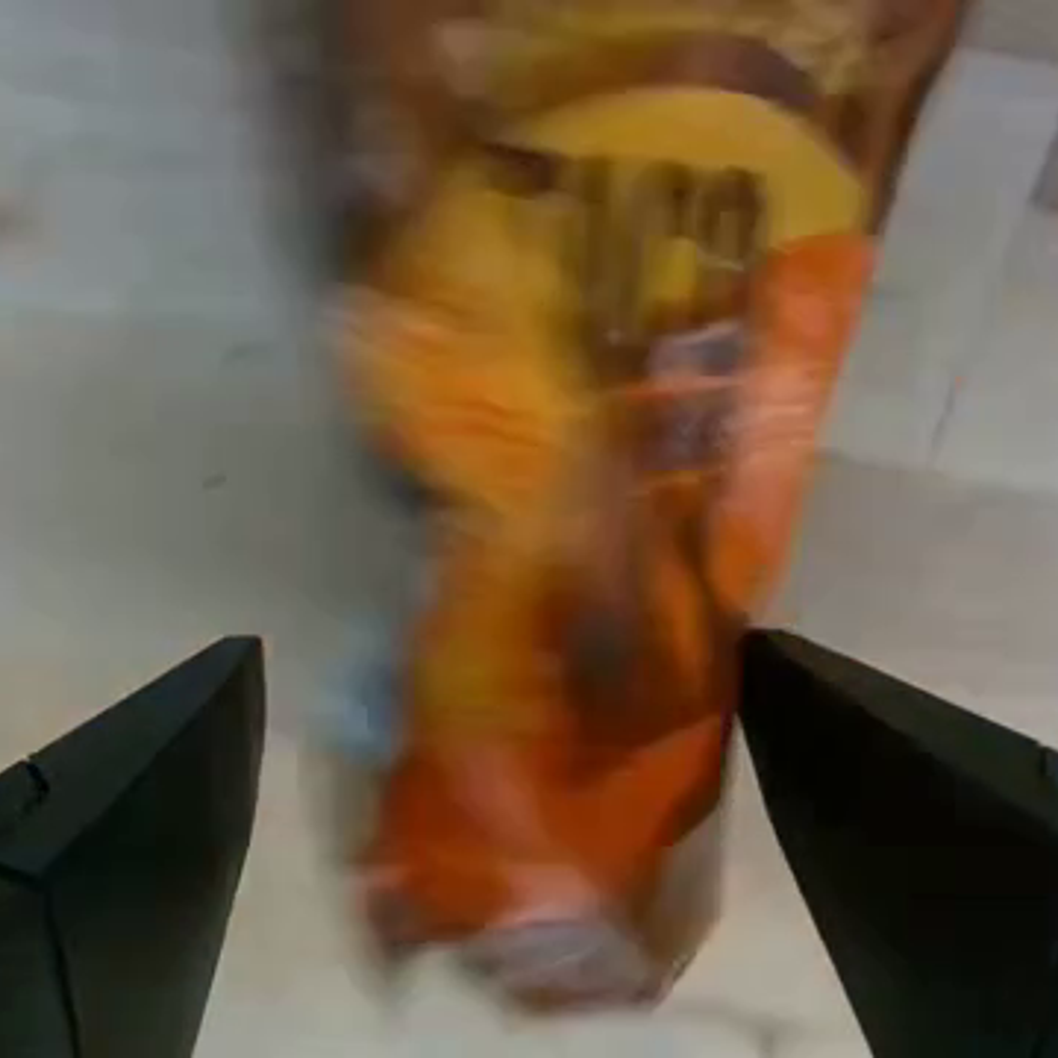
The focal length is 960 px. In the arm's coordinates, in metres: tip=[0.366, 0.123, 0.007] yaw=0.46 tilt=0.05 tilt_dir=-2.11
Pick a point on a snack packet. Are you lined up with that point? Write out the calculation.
Snack packet: pixel (601, 504)
Where the gripper would land: (524, 685)
Gap right in the picture ≈ 0.006 m
Gap up in the picture ≈ 0.025 m
Picture right, in the arm's axes = (cos(yaw), sin(yaw)) = (cos(0.46), sin(0.46)) = (0.896, 0.444)
Picture up, in the arm's axes = (-sin(yaw), cos(yaw)) = (-0.444, 0.896)
Move = gap right · picture right + gap up · picture up = 0.006 · (0.896, 0.444) + 0.025 · (-0.444, 0.896) = (-0.006, 0.025) m
New position = tip + move = (0.366, 0.123) + (-0.006, 0.025) = (0.360, 0.148) m
Length of the move = √((-0.006)² + 0.025²) = 0.026 m
Lined up (within 0.02 m)? 0.026 ≥ 0.02, so no
